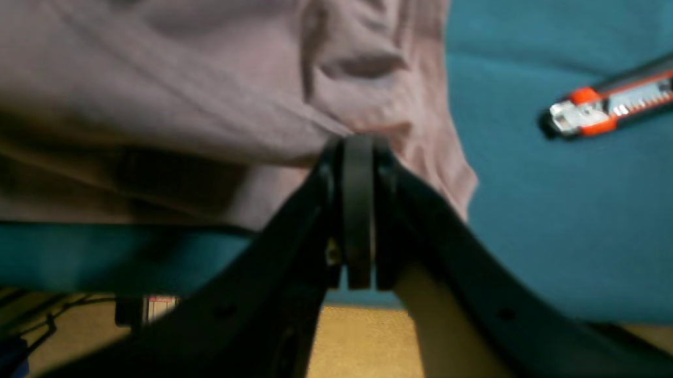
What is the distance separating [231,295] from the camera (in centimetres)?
6.2

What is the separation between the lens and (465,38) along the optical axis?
0.705ft

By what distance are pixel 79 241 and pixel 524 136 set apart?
0.890ft

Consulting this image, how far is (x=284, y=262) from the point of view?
6.9cm

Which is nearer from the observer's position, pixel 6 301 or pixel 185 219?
pixel 185 219

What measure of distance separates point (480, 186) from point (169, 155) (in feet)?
0.608

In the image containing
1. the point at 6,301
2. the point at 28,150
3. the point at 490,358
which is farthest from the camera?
the point at 6,301

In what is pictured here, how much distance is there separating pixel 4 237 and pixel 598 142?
36.1 centimetres

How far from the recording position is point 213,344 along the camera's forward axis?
53mm

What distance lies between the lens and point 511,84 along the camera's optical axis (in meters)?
0.220

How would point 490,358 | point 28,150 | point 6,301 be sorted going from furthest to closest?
point 6,301
point 28,150
point 490,358

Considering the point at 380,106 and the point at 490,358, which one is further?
the point at 380,106

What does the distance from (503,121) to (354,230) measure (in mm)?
173

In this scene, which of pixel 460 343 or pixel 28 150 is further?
pixel 28 150

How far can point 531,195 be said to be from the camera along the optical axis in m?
0.228

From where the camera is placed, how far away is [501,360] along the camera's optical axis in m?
0.049

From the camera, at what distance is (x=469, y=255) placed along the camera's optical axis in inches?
2.66

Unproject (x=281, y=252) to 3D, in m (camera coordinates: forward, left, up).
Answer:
(0.072, 0.011, -0.012)

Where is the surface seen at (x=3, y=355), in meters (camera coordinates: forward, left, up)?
(0.365, 0.313, -0.157)

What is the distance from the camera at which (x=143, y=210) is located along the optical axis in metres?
0.209

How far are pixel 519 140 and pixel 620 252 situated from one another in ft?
0.370

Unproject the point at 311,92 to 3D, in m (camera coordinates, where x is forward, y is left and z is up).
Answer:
(0.197, 0.013, 0.053)

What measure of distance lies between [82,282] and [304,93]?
0.162 metres
